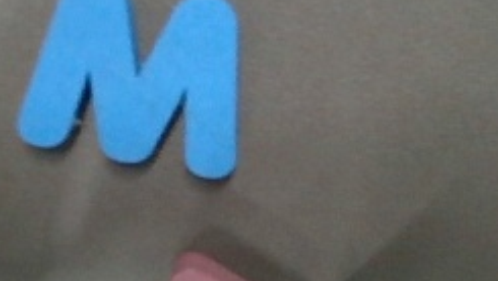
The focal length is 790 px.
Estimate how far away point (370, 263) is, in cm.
14.4
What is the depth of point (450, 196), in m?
0.142
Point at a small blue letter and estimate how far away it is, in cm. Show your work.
Position in the image: (92, 45)
Opposite edges: (41, 53), (237, 91)
Size in the image = √((237 − 41)² + (91 − 53)²) = 200 px
True size ≈ 3.4 cm
Depth = focal length × true size / size in the image = 790 × 3.4 / 200 = 13.4 cm
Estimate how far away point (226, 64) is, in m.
0.133
